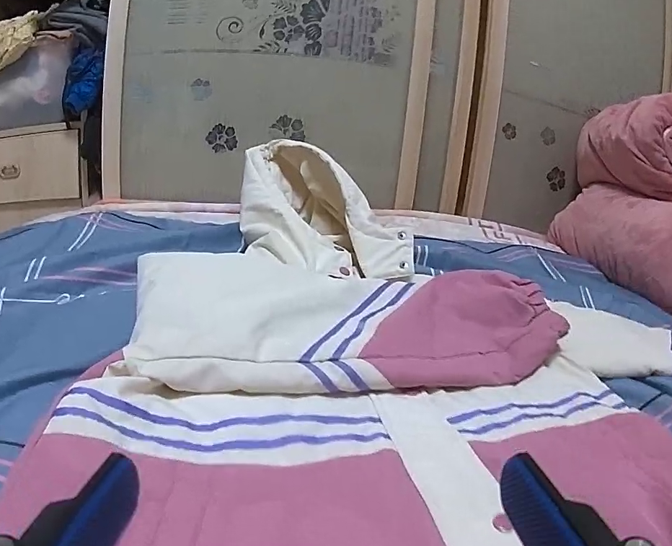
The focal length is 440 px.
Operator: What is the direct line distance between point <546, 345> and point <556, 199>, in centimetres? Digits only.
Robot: 105.7
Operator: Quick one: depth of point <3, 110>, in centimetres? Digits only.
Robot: 94.8
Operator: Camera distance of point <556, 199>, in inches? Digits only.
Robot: 51.1
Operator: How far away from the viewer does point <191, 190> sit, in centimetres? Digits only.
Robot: 109.4
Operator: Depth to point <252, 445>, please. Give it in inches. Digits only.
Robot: 11.0
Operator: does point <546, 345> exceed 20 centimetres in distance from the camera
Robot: yes
